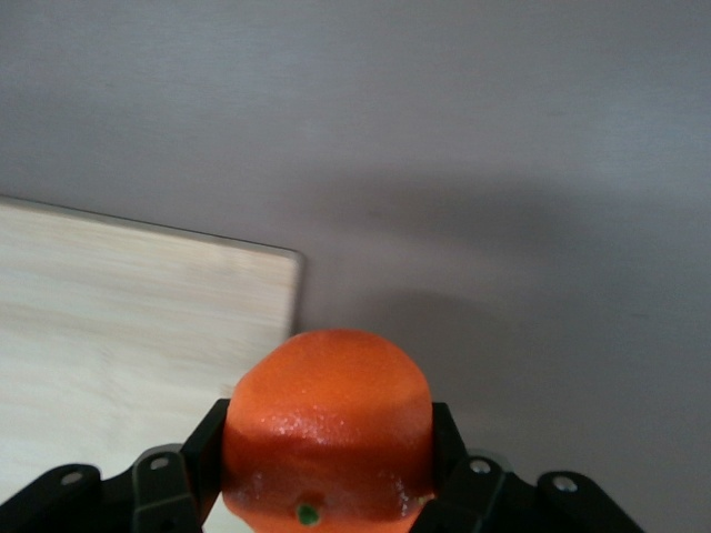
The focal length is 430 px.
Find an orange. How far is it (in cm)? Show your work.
Position in the image: (327, 438)
Endpoints: (224, 431), (431, 431)
Span in the image = 431 − 224 = 207 px
Real span ≈ 6.4 cm
Depth = focal length × real span / span in the image = 430 × 6.4 / 207 = 13.3 cm
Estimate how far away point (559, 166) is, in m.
0.228
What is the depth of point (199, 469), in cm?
11.9
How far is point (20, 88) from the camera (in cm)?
21.9
